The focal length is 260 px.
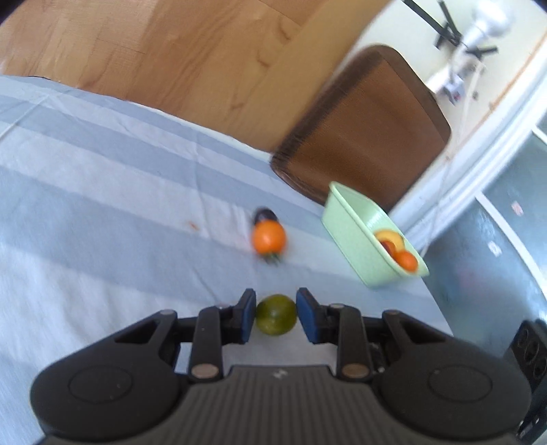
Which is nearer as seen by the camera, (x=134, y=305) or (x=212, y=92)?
(x=134, y=305)

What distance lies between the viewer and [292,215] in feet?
1.088

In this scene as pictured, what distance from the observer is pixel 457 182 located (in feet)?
1.924

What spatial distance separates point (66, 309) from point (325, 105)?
1.412 ft

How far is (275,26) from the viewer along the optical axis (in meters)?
0.278

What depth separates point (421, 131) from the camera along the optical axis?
0.462m

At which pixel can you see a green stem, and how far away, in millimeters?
(273,258), 234 millimeters

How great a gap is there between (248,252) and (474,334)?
0.605m

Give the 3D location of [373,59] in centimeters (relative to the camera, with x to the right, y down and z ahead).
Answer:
(15.1, -28.5, 31.9)

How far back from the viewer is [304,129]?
41.5cm

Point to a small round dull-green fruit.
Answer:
(276, 315)

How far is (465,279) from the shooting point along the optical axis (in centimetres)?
51.4

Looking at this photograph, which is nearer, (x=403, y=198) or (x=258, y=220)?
(x=258, y=220)

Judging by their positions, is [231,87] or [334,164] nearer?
[231,87]

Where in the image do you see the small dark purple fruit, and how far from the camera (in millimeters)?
[265, 215], 246 millimeters

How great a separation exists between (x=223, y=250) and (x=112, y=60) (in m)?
0.334

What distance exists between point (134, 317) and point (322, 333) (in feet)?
0.333

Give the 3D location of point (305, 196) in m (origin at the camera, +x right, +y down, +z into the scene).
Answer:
(0.043, -0.067, 0.434)

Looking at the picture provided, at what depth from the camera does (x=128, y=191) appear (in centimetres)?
17.9

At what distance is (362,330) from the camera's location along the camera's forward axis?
8.2 cm
